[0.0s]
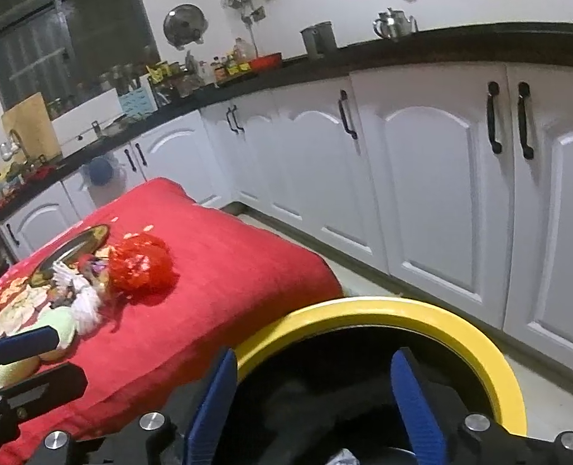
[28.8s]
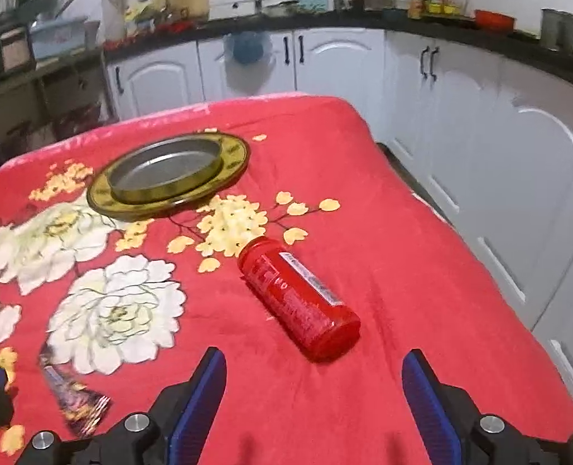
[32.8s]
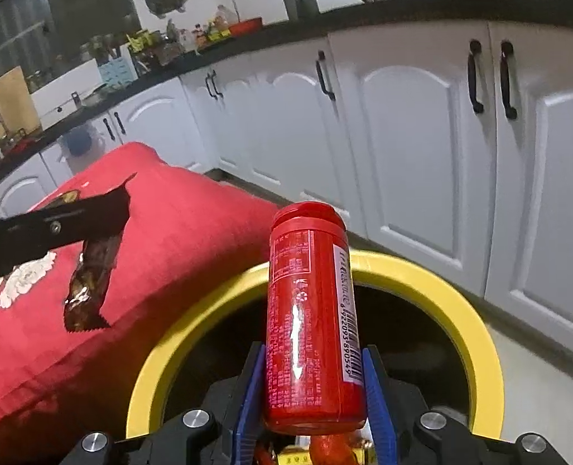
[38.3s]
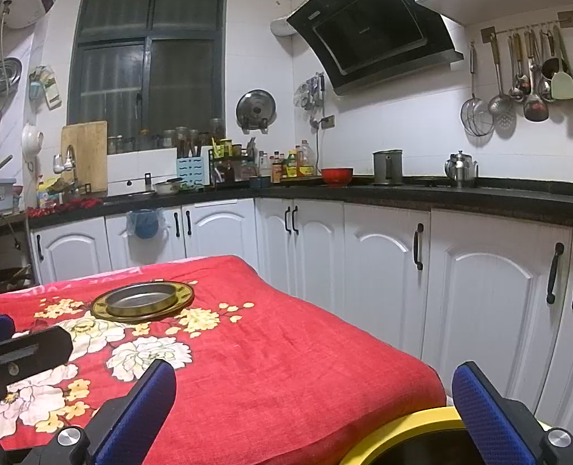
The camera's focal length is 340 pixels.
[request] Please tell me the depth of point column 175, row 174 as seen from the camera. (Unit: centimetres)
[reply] 221.4
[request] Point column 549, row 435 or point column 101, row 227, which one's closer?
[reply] point column 549, row 435
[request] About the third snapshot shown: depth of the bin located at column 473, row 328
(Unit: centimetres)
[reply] 20.0
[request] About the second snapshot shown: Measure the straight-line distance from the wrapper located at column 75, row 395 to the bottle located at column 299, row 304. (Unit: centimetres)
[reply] 15.0
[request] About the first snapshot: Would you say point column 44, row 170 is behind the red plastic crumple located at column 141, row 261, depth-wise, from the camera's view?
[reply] yep
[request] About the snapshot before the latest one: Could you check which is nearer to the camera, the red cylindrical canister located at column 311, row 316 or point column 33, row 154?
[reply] red cylindrical canister located at column 311, row 316
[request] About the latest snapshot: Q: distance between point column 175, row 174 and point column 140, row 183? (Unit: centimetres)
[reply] 24.7
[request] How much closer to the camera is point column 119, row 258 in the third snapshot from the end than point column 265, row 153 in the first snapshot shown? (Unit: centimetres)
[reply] 106.3
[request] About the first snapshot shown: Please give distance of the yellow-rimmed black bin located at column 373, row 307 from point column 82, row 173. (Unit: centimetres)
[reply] 168.2
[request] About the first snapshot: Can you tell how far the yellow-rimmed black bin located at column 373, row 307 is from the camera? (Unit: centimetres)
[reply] 31.1
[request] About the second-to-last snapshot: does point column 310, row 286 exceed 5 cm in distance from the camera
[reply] yep
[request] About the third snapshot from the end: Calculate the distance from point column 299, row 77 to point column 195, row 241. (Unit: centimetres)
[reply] 133.5
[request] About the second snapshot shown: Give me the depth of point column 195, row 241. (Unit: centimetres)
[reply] 27.5
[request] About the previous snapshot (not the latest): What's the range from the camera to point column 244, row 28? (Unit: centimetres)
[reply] 111.6
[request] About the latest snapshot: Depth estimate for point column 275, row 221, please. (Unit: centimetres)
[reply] 170.1
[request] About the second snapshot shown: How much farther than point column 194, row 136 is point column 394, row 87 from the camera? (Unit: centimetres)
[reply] 91.2
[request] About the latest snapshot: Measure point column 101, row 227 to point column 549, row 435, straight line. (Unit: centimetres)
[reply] 179.7
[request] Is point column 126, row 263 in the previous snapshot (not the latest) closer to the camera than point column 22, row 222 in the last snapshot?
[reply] yep
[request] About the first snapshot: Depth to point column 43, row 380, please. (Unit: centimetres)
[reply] 11.6
